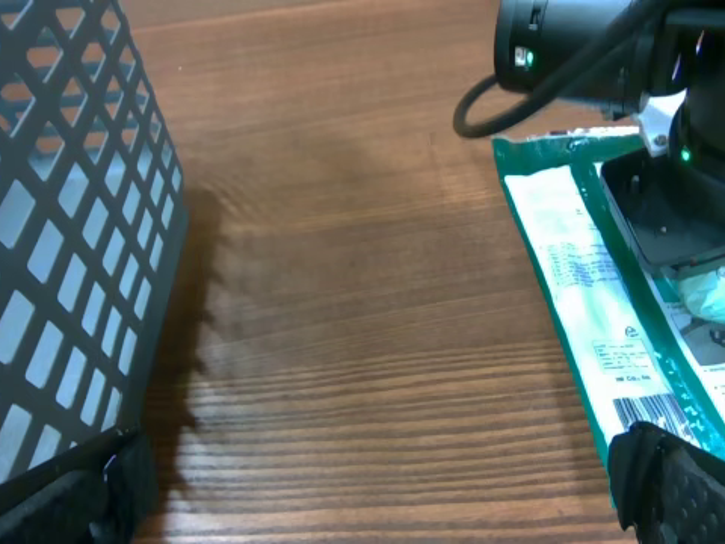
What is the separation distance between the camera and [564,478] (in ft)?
0.86

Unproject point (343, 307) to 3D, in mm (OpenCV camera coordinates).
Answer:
(-13, 25, 347)

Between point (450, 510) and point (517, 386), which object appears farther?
point (517, 386)

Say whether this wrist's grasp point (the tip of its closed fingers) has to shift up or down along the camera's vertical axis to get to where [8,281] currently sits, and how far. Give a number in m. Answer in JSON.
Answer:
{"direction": "up", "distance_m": 0.030}

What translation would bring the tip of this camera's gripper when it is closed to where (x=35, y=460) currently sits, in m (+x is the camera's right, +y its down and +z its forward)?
(-0.133, 0.040, 0.103)

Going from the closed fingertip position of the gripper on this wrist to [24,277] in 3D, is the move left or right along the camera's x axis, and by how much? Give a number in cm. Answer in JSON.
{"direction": "left", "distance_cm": 13.6}

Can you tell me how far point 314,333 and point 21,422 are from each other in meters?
0.17

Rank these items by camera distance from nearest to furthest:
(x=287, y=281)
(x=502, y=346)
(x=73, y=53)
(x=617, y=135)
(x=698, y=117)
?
(x=698, y=117), (x=73, y=53), (x=502, y=346), (x=287, y=281), (x=617, y=135)

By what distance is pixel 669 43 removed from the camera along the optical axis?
159mm

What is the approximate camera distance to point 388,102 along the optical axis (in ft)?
1.59

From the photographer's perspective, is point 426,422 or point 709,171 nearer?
point 709,171

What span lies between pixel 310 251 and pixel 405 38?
1.030ft

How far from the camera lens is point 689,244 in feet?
0.73

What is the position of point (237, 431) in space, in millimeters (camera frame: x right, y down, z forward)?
(-76, 98, 304)

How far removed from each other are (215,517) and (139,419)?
7.2 centimetres

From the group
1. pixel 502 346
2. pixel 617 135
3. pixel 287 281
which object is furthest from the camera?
pixel 617 135

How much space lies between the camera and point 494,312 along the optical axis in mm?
330

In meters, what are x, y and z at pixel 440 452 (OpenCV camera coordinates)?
(0.045, 0.104, 0.281)

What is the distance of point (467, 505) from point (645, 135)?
0.726 feet

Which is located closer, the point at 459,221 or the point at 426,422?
the point at 426,422

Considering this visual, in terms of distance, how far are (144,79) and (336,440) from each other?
258 millimetres

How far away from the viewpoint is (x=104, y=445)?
0.08 metres

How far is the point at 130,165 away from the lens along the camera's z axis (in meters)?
0.29

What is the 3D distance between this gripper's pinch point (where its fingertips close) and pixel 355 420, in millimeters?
211

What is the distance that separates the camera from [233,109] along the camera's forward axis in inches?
19.89

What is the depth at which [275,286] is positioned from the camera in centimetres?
36.6

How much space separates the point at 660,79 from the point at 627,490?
14.7cm
